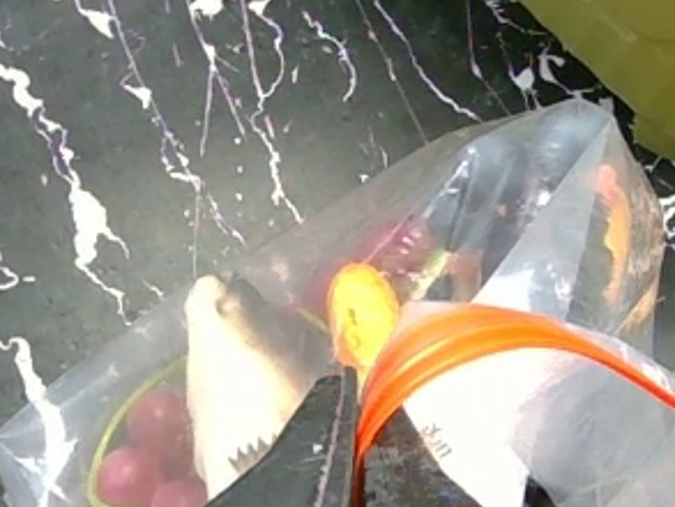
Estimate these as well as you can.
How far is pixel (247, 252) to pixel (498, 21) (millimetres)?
Around 140 mm, point to point.
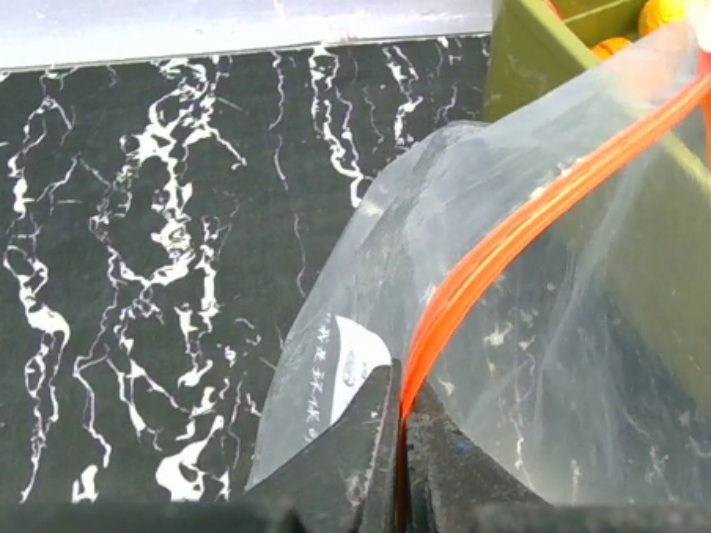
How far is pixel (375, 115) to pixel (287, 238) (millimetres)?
Around 132 mm, point to point.
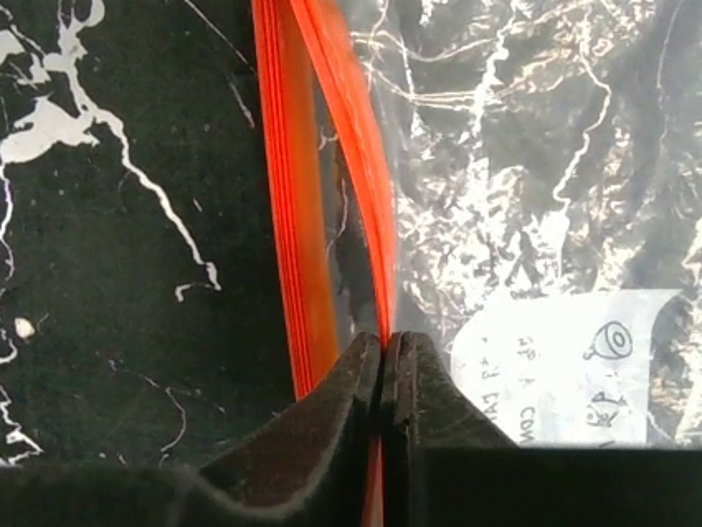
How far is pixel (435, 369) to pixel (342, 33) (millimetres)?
Around 73 mm, point to point.
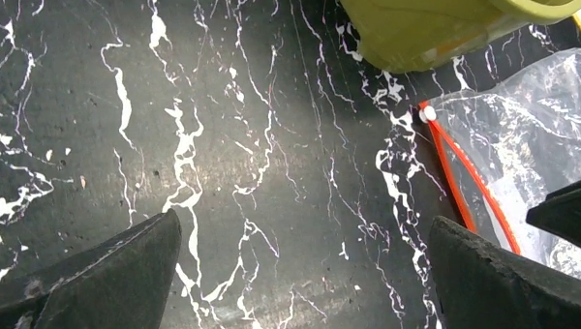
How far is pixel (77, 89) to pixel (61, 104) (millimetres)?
Around 16 mm, point to point.
